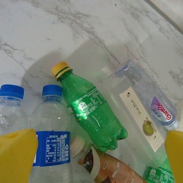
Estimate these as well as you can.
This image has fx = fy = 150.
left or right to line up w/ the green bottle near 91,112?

Left

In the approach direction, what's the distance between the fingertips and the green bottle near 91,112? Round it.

11 cm

